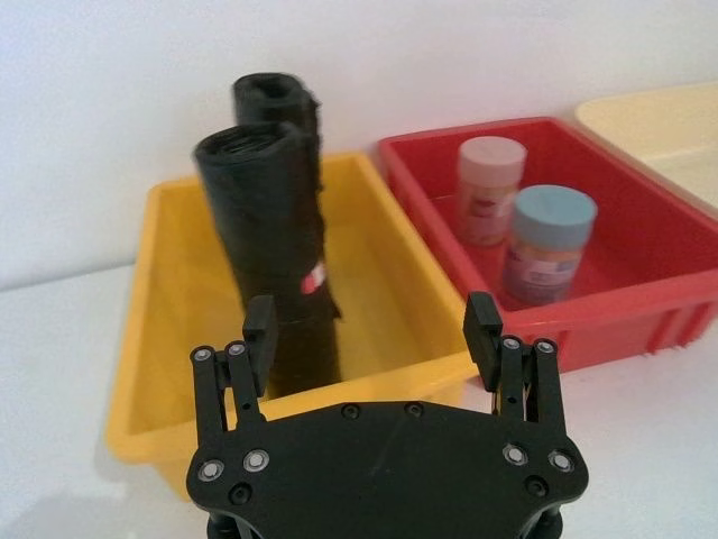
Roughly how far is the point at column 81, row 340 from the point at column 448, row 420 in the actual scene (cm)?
32.2 cm
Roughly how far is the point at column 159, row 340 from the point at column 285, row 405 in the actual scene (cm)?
10.8 cm
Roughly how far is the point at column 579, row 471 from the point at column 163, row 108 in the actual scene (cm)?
34.8 cm
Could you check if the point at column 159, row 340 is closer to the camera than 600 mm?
yep
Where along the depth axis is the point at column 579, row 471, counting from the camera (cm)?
10.0 cm
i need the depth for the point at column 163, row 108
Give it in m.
0.331 m
